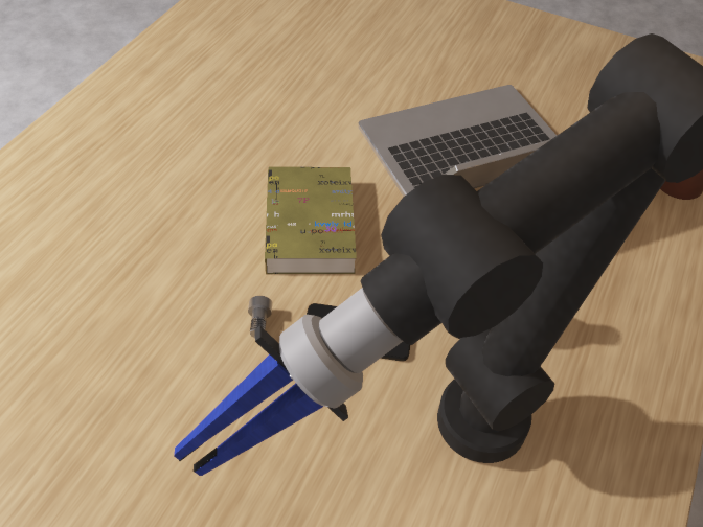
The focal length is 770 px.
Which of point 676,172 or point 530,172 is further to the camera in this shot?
point 676,172

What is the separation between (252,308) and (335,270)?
0.448ft

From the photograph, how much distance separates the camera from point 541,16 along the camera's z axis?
5.008 feet

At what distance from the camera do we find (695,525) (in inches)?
61.92

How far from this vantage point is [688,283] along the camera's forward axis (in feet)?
3.581

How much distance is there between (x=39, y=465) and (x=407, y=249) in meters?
0.561

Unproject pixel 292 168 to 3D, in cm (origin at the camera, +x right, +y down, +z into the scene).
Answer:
(-8.9, -14.3, 115.9)

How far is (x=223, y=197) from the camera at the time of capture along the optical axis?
3.810ft

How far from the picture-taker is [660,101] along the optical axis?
582 mm

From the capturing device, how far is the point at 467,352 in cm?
83.2

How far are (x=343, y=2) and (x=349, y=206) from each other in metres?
0.600

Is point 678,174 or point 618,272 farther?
point 618,272

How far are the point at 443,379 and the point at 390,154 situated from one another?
1.351ft

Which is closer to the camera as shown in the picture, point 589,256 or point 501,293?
point 501,293

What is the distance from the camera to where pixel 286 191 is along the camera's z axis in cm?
112.7

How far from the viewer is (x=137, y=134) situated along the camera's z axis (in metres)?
1.244

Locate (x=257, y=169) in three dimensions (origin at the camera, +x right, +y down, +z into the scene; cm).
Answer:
(-14.7, -14.7, 120.3)
